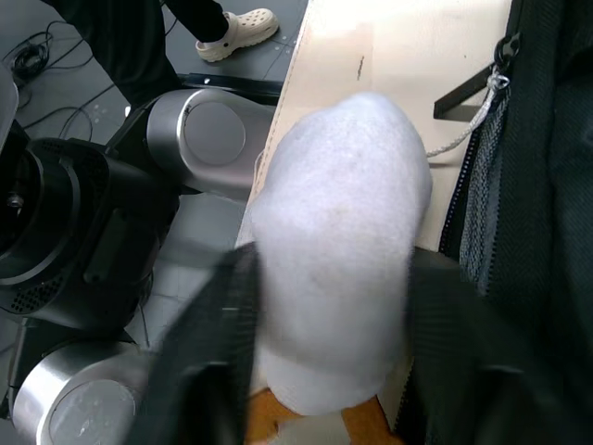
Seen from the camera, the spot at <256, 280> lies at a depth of 8.2 cm.
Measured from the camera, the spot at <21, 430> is 22.8 cm away.
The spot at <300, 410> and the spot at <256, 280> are 4.1 cm apart.
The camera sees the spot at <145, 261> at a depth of 25.8 cm.
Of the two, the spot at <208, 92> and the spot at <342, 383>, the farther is the spot at <208, 92>.
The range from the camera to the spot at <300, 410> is 9.6 cm.
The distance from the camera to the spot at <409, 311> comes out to 8.4 cm.
